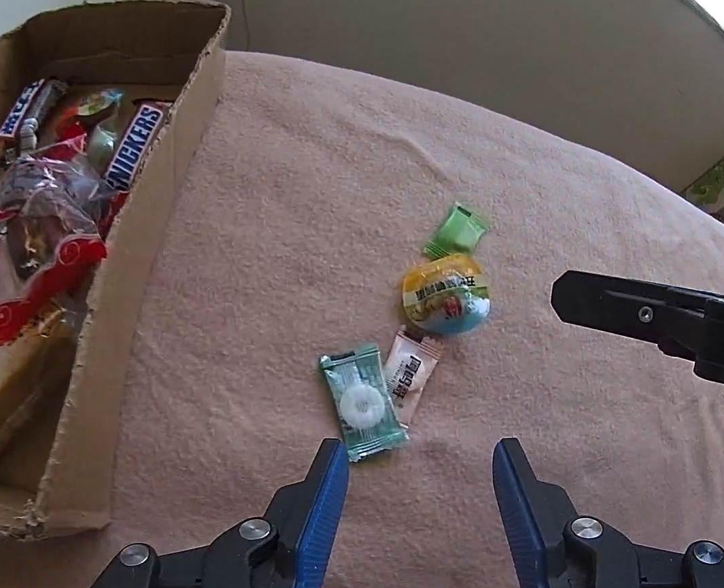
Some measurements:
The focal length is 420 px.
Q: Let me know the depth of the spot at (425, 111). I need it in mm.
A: 277 mm from the camera.
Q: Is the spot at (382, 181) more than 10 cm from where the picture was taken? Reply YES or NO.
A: YES
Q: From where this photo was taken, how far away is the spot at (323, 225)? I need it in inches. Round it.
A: Its depth is about 8 in.
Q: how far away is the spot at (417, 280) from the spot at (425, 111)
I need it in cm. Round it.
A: 15 cm
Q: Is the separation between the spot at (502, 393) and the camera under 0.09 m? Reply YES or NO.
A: NO
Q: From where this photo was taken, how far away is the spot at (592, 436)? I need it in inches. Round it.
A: Depth: 8 in.
